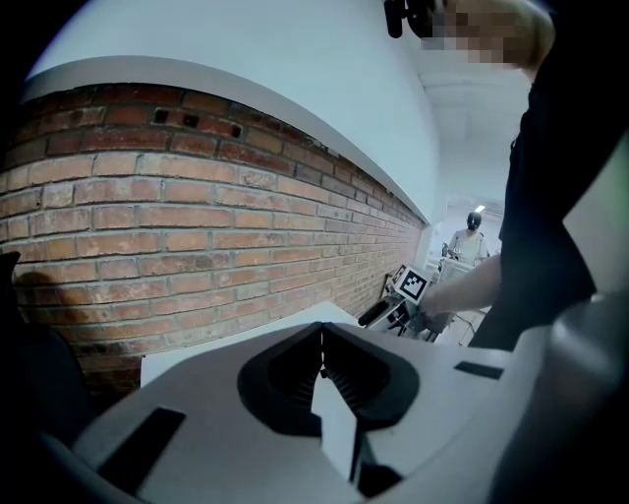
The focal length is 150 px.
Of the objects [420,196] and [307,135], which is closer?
[307,135]

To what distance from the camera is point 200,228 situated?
31.5 cm

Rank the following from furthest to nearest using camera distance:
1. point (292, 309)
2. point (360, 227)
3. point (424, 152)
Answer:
point (424, 152), point (360, 227), point (292, 309)

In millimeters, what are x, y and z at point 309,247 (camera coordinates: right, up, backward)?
(-30, 15, -593)

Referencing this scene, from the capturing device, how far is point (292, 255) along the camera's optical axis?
1.783 ft

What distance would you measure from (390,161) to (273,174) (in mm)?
558

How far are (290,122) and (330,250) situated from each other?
0.523 m

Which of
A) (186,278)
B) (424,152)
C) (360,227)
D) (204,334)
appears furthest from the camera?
(424,152)

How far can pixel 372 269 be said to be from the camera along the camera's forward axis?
44.24 inches

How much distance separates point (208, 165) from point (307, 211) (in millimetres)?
344

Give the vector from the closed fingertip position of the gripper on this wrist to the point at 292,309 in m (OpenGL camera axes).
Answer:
(-0.113, -0.201, -0.508)

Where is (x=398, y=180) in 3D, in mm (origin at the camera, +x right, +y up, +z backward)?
(456, 394, -719)

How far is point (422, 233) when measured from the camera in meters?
2.435

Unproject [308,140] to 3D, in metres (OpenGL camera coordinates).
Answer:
(-0.029, 0.387, -0.446)

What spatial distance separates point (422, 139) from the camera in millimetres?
952

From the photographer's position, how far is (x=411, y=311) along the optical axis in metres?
0.291

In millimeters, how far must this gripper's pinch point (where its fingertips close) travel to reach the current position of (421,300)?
300

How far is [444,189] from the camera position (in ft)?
6.829

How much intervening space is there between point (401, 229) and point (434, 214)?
5.218 ft

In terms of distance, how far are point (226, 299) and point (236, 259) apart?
134mm

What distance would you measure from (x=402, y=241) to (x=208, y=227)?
176.4 centimetres

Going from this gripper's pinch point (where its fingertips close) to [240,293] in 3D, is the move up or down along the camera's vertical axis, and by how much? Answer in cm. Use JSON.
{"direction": "down", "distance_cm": 8.3}

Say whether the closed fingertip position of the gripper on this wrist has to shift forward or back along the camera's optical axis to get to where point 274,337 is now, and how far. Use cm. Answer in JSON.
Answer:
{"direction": "back", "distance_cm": 2.7}

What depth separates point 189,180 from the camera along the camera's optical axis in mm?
266

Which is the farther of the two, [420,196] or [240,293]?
[420,196]

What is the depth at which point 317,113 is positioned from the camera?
11.39 inches
